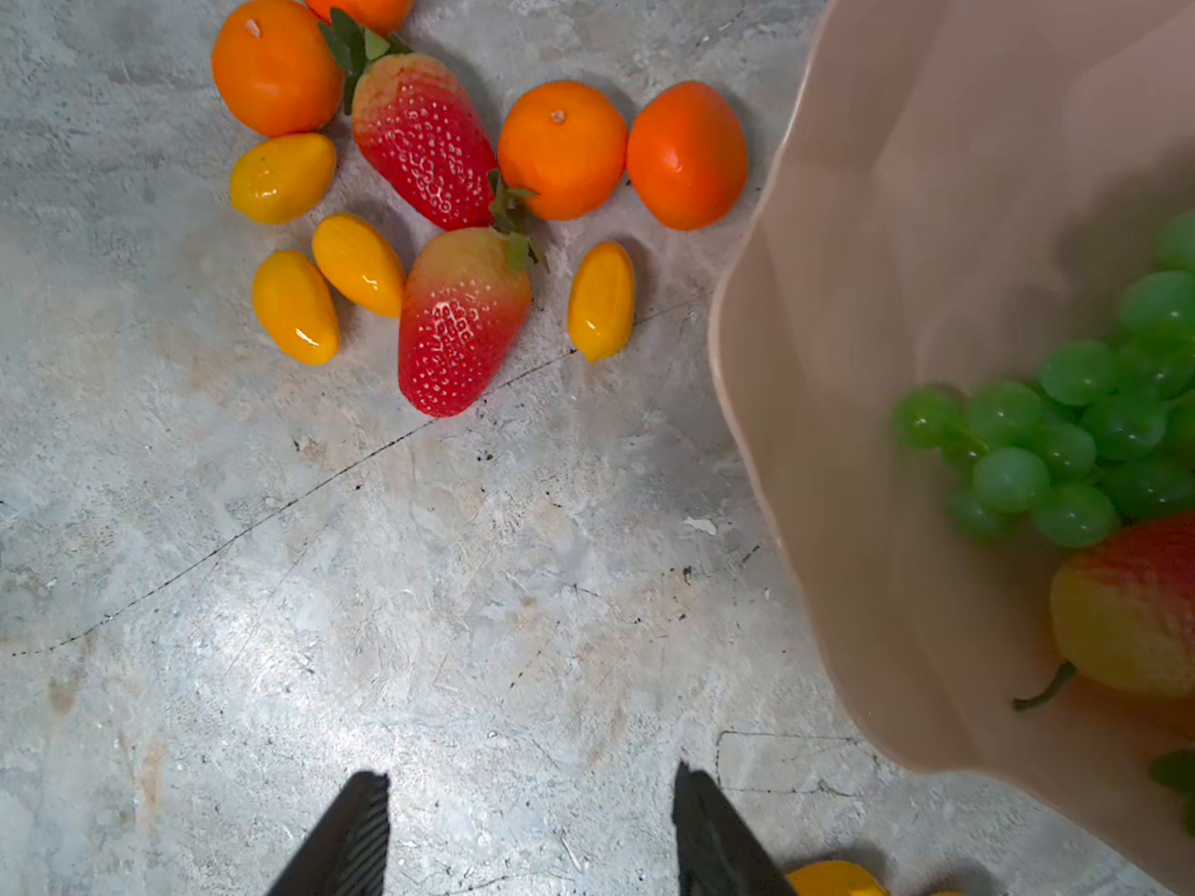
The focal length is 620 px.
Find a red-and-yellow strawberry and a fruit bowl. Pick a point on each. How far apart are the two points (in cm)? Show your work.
Red-and-yellow strawberry: pixel (466, 300), depth ~ 19.9 cm
Fruit bowl: pixel (1031, 96), depth ~ 19.7 cm
Gap across the image ~ 18.8 cm
Depth gap = 19.9 - 19.7 = 0.2 cm
Distance = sqrt(gap across the image**2 + depth gap**2) = sqrt(18.8**2 + 0.2**2) = 18.8 cm
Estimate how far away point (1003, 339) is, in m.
0.213
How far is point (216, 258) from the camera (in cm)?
23.2
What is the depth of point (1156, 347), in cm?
17.8
